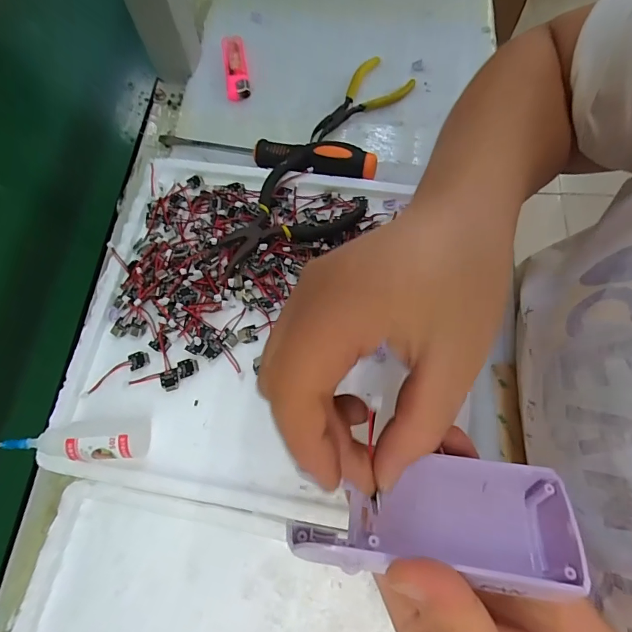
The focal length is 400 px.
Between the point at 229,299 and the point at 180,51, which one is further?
the point at 180,51

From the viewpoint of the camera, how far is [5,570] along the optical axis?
0.876 feet

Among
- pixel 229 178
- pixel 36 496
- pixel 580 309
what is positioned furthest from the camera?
pixel 229 178

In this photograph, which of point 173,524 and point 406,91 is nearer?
point 173,524

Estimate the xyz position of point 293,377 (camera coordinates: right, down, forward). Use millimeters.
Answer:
(-7, 19, 123)

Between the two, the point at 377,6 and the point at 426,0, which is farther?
the point at 426,0

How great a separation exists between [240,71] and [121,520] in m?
0.40

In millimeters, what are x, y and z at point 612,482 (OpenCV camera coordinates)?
(126, 71, 172)

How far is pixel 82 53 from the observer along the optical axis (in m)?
0.45

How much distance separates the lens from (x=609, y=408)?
0.566 ft

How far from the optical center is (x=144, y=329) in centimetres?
29.7

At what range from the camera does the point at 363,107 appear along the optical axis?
377 millimetres

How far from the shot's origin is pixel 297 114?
1.271 feet

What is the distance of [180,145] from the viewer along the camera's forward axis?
373 millimetres

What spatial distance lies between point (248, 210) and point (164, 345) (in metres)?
0.12

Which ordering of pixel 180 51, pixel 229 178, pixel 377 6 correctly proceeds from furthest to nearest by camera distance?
pixel 377 6
pixel 180 51
pixel 229 178

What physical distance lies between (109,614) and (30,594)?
4.7 centimetres

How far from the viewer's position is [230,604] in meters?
0.24

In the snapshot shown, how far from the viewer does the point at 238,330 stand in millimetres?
294

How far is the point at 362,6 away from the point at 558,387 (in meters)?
0.47

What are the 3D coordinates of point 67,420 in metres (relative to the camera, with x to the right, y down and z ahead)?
(-0.167, 0.070, 0.273)

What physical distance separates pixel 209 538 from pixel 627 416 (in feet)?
0.75

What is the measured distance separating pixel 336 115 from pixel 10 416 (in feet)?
1.23
